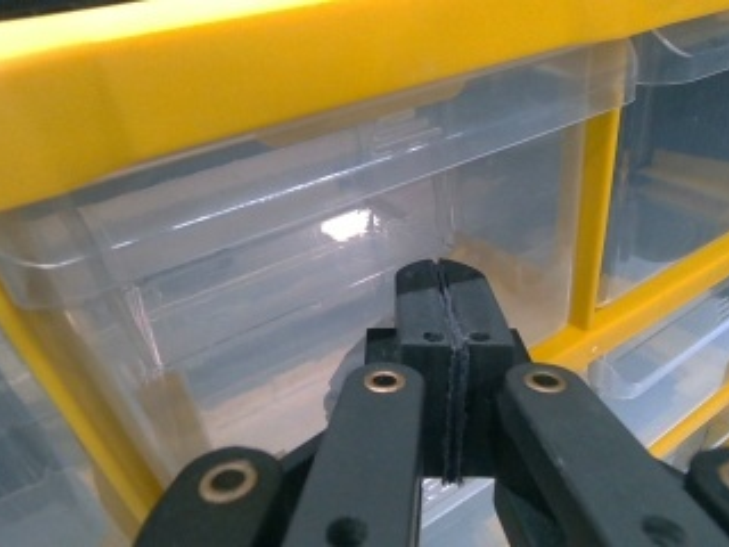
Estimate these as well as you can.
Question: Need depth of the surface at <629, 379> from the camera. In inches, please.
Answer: Around 6.0 in.

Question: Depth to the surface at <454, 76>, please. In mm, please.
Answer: Around 86 mm.

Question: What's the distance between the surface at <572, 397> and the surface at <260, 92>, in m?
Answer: roughly 0.061 m

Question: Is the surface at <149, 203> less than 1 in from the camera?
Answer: no

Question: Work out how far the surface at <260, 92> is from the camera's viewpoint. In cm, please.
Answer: Somewhere near 6.7 cm.

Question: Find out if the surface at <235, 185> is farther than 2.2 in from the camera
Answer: yes

